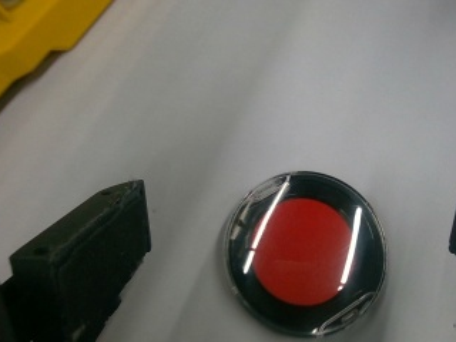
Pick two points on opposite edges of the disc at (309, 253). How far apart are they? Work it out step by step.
Physical size ≈ 6.1 cm
Opposite edges: (225, 253), (385, 253)
Size in pixels = 385 - 225 = 160 px
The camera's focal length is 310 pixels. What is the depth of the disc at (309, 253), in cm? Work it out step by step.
Distance from the camera = focal length × physical size / size in pixels = 310 × 6.1 / 160 = 11.8 cm
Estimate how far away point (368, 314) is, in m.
0.12
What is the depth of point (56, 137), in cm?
15.2
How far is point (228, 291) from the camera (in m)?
0.12
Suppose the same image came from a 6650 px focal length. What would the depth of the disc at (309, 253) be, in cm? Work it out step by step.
Distance from the camera = focal length × physical size / size in pixels = 6650 × 6.1 / 160 = 253.5 cm
